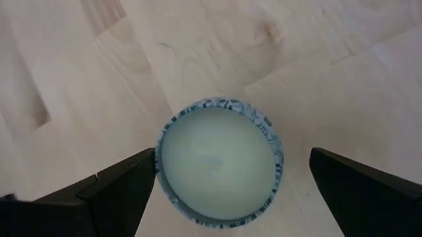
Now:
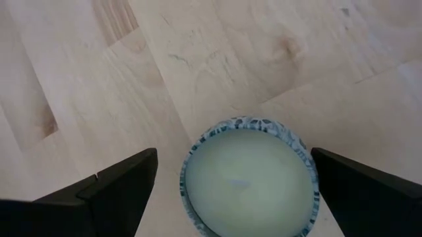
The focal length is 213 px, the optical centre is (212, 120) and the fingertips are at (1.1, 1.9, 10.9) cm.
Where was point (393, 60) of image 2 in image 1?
[367, 41]
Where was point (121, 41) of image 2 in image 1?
[109, 30]
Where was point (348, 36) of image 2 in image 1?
[325, 18]
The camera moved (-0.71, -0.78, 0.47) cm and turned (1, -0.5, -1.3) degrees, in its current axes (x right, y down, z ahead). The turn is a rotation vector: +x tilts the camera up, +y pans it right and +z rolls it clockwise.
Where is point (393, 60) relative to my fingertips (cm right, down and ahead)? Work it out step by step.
Same point in image 1: (367, 41)
Lens distortion: small
Without the rotation = (367, 41) rotated by (-1, 0.5, 1.3) degrees = (371, 48)
Shift in x = 371 - 393 = -22 px
Pixels from centre = 371 - 212 = 159 px
Depth = (focal length * move right - pixels from centre * move ahead) / shift = (213 * (-0.71) - 159 * 0.47) / (-22) = (-151.23 - 74.73) / (-22) = -225.96 / (-22) = 10.3 cm
Right of the camera ≈ 8.9 cm
Down from the camera ≈ -3.0 cm
Offset = (right, down, depth) - fingertips = (8.9, -3.0, 10.3) - (1.1, 1.9, 10.9) = (7.8, -4.9, -0.6) cm
Between the fingers? no
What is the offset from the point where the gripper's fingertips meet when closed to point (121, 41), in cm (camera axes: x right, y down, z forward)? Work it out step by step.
Same point in image 1: (109, 30)
Lens distortion: small
Without the rotation = (109, 30) rotated by (-1, 0.5, 1.3) degrees = (114, 32)
Shift in y = 32 - 41 = -9 px, too small to triangulate
Depth by eye ≈ 14.2 cm
Right of the camera = (x - centre x) * depth / focal length = (121 - 212) * 14.2 / 213 = -6.1 cm
Down from the camera = (y - centre y) * depth / focal length = (41 - 120) * 14.2 / 213 = -5.3 cm
Offset = (right, down, depth) - fingertips = (-6.1, -5.3, 14.2) - (1.1, 1.9, 10.9) = (-7.2, -7.2, 3.3) cm
Between the fingers? no
